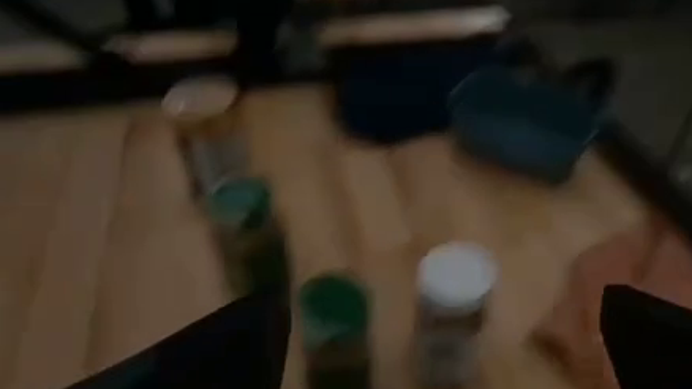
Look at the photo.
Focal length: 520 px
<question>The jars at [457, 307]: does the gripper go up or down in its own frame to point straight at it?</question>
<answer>Down.</answer>
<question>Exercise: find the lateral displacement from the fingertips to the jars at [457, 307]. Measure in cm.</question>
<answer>Right: 1.9 cm.</answer>
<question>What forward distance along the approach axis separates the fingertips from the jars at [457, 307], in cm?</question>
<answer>Roughly 16.7 cm.</answer>
